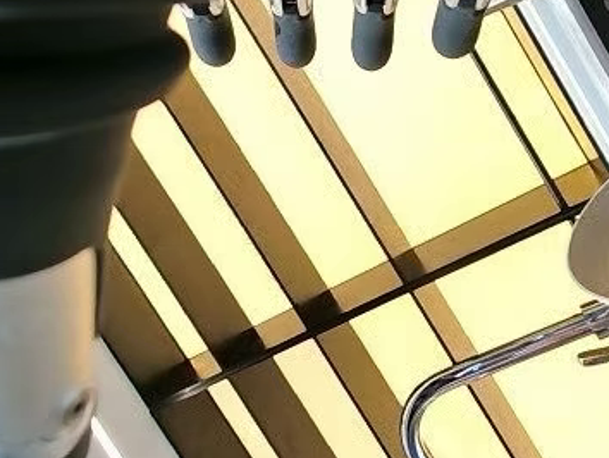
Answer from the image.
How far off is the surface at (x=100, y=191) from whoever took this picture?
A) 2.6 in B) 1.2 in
A
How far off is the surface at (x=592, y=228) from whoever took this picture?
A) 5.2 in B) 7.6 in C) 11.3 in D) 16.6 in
D
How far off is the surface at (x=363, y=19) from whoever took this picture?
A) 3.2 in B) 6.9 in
B
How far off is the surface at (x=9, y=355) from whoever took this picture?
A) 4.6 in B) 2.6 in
B
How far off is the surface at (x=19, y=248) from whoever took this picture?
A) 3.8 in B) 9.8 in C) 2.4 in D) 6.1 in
C
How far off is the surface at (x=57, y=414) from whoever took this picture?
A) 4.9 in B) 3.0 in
B
